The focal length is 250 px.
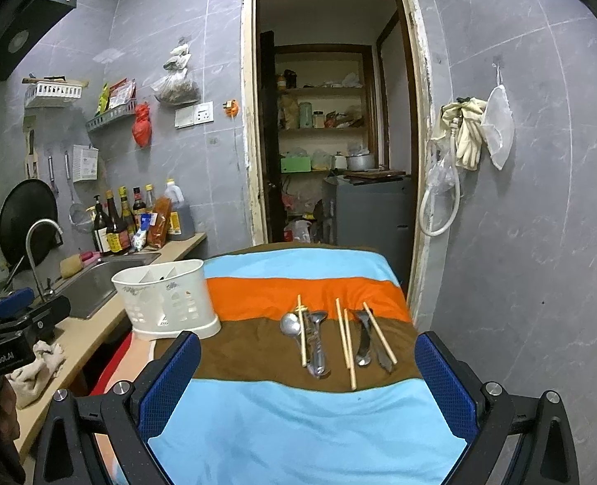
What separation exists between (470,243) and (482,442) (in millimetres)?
992

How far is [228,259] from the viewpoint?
706 mm

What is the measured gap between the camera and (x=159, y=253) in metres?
0.844

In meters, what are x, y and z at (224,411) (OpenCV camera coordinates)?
(-0.095, 0.209, 0.257)

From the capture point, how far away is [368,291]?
1.718ft

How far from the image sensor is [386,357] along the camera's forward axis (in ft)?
1.076

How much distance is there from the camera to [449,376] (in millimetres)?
68

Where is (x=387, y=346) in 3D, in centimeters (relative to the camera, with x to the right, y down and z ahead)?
(13.2, 15.3, 34.0)

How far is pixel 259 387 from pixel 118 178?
3.831ft

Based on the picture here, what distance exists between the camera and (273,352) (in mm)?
363

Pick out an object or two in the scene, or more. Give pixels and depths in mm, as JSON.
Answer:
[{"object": "spoon", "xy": [291, 324], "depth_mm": 409}]

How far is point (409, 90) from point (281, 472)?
1.294 metres

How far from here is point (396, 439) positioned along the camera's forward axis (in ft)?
0.661

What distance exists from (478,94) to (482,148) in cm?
21.0

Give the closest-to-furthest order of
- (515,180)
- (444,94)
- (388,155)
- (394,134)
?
(515,180)
(444,94)
(394,134)
(388,155)

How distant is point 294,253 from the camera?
2.298 ft

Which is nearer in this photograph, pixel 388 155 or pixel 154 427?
pixel 154 427

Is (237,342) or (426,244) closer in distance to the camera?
(237,342)
